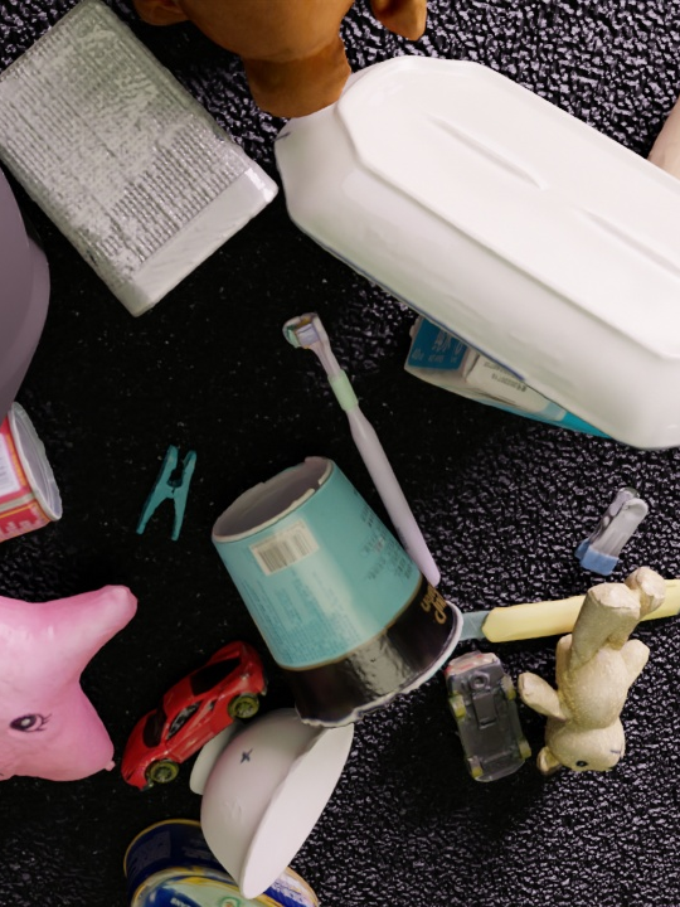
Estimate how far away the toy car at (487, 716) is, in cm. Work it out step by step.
Opposite edges: (469, 652), (506, 776)
True size ≈ 8.3 cm
Size in the image = sqrt((506 - 469)^2 + (776 - 652)^2) = 129 px
Focal length ≈ 1160 px
Distance = focal length * true size / size in the image = 1160 * 8.3 / 129 = 74.6 cm
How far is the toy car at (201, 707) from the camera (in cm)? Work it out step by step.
Opposite edges: (120, 774), (261, 660)
True size ≈ 10.6 cm
Size in the image = sqrt((261 - 120)^2 + (774 - 660)^2) = 181 px
Distance = focal length * true size / size in the image = 1160 * 10.6 / 181 = 67.9 cm
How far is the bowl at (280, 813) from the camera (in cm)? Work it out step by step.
Opposite edges: (339, 726), (247, 897)
True size ≈ 11.5 cm
Size in the image = sqrt((339 - 247)^2 + (897 - 726)^2) = 194 px
Distance = focal length * true size / size in the image = 1160 * 11.5 / 194 = 68.8 cm
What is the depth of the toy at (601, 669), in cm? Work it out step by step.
Opposite edges: (638, 567), (584, 770)
True size ≈ 13.0 cm
Size in the image = sqrt((638 - 584)^2 + (770 - 567)^2) = 210 px
Distance = focal length * true size / size in the image = 1160 * 13.0 / 210 = 71.8 cm
